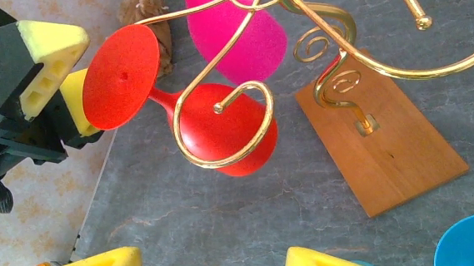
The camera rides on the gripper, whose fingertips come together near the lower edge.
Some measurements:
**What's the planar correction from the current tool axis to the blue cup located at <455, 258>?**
right by 19.0 centimetres and down by 12.3 centimetres

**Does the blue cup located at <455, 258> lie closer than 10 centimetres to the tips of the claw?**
no

